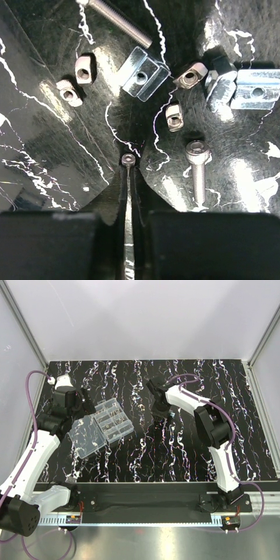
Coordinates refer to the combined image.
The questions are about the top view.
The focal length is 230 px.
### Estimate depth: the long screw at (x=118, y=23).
96 millimeters

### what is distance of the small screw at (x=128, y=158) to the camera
144 millimeters

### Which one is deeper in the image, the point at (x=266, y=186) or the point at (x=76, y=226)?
the point at (x=266, y=186)

